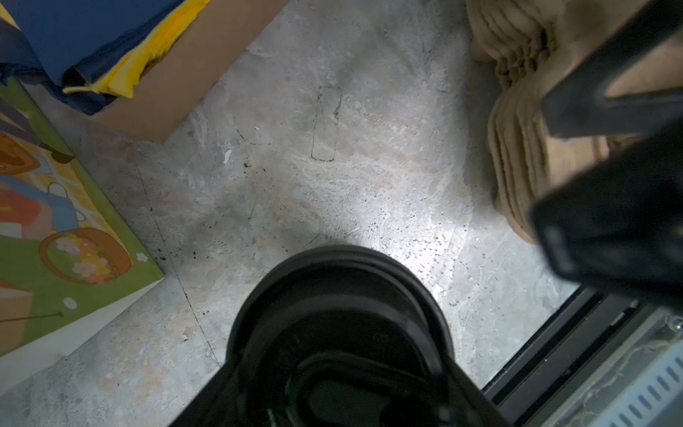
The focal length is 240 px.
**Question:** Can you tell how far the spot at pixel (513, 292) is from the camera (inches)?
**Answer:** 8

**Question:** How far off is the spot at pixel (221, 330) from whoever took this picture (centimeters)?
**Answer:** 20

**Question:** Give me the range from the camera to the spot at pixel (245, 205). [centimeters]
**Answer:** 19

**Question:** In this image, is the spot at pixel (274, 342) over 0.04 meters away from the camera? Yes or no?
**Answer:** yes

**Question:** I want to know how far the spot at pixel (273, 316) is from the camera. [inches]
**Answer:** 3

